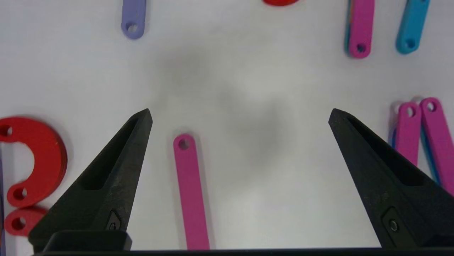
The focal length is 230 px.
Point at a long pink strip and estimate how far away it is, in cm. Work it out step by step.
Location: (191, 192)
Opposite edges: (180, 193), (201, 190)
Size in the image = sqrt((201 - 180)^2 + (193 - 190)^2) = 21 px
Physical size: about 1.8 cm
Depth = focal length * physical size / size in the image = 230 * 1.8 / 21 = 19.7 cm
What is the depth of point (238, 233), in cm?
19.5
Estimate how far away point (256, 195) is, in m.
0.20
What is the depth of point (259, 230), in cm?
19.7
